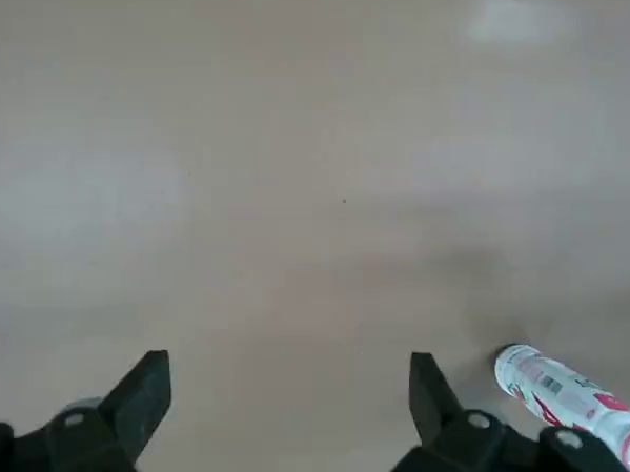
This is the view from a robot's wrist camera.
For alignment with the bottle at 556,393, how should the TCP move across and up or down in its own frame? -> 26.4 cm to the right and 16.4 cm down.
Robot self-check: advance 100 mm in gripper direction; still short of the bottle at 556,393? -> Yep.
